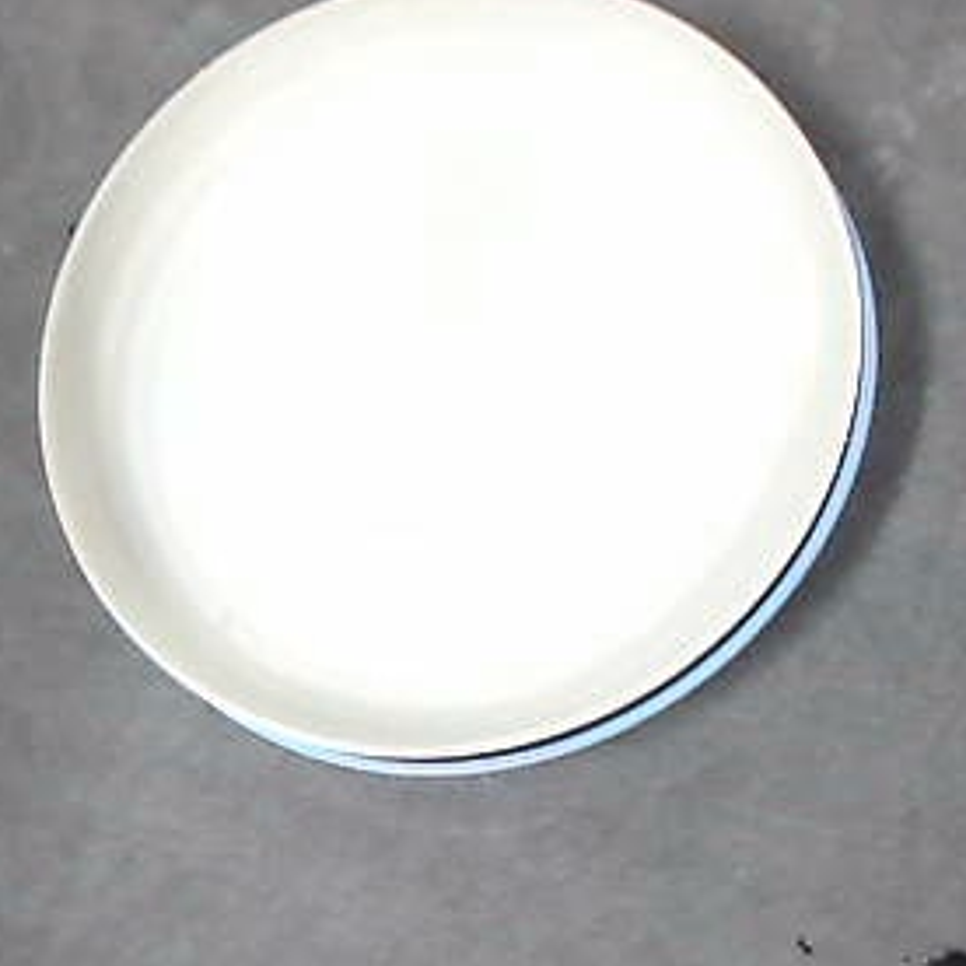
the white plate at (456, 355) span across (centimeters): 20.5
